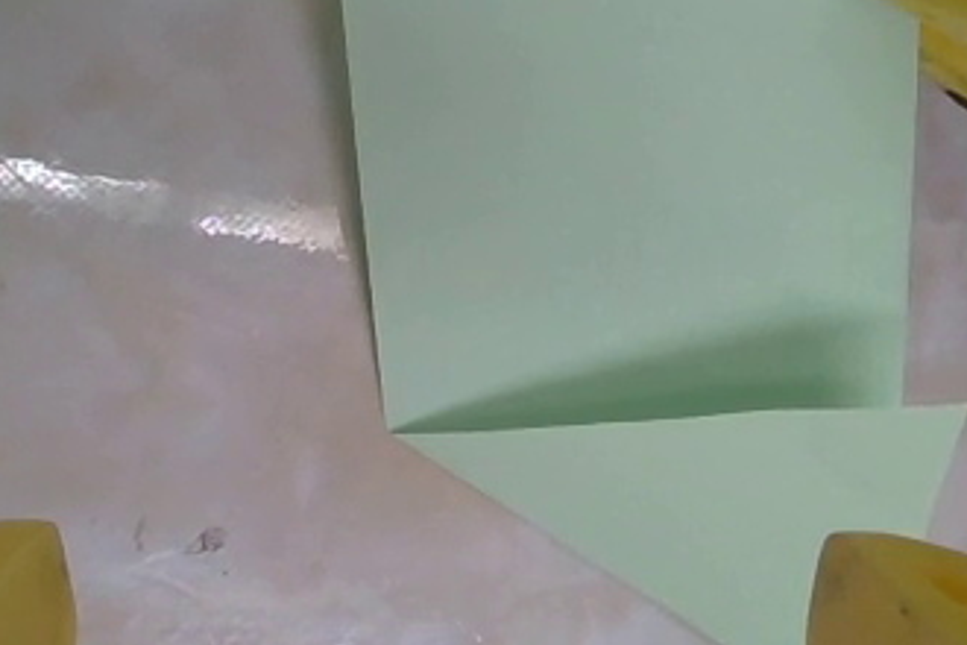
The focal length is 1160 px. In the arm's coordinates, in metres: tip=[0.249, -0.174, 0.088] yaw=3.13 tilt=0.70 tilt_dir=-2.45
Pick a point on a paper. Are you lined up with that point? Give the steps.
Paper: pixel (634, 107)
Going straight down, the gripper lands at: (144, 397)
Error right in the image ≈ 0.072 m
Error up in the image ≈ 0.041 m
Image right, in the arm's axes = (cos(yaw), sin(yaw)) = (cos(3.13), sin(3.13)) = (-1.000, 0.012)
Image up, in the arm's axes = (-sin(yaw), cos(yaw)) = (-0.012, -1.000)
Move = error right · image right + error up · image up = 0.072 · (-1.000, 0.012) + 0.041 · (-0.012, -1.000) = (-0.072, -0.040) m
New position = tip + move = (0.249, -0.174) + (-0.072, -0.040) = (0.177, -0.214) m
Distance to move = √((-0.072)² + (-0.040)²) = 0.082 m
Lined up (within 0.02 m)? 0.082 ≥ 0.02, so no
